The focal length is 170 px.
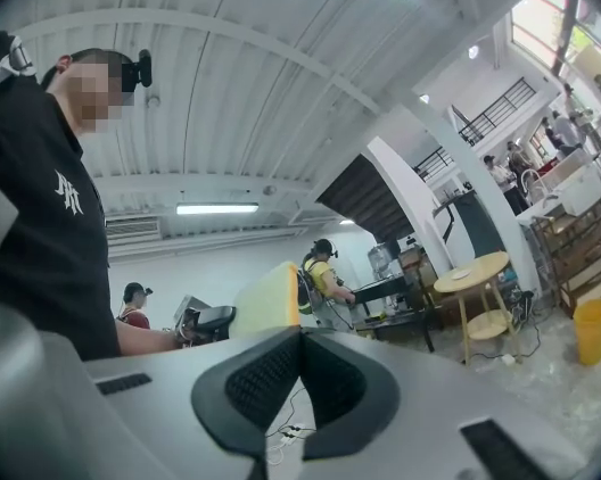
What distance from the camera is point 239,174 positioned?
7.147ft

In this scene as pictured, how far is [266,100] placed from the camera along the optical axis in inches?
54.69

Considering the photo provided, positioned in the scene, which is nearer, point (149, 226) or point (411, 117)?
point (149, 226)

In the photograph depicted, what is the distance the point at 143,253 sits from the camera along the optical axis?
2445 mm

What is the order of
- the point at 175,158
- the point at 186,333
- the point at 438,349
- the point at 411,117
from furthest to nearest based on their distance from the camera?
the point at 411,117 → the point at 175,158 → the point at 438,349 → the point at 186,333

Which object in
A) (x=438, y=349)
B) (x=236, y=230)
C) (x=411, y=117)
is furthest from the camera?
(x=411, y=117)

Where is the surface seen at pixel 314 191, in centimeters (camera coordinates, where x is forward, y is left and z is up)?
(287.7, -24.4, 82.9)

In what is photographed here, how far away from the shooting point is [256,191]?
2.649 meters

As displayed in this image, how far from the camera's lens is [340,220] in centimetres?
456.4

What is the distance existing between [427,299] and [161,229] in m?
3.977

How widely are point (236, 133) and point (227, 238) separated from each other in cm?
193.6

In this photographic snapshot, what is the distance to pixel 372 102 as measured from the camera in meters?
1.567

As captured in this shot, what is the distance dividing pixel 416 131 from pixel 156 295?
856.0cm

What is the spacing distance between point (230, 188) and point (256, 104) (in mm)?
1107

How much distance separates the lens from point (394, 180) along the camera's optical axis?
2.011 m

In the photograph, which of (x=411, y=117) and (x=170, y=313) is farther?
(x=411, y=117)

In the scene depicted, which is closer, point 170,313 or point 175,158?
point 175,158

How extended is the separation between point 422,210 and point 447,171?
4.661 meters

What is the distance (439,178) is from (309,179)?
17.505 feet

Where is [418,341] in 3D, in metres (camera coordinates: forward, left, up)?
(1.558, -1.339, -1.152)

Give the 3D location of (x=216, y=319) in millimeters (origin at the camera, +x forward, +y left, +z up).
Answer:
(237, 130, -123)

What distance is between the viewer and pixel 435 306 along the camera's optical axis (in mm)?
1575

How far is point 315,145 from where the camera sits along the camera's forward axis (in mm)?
2187
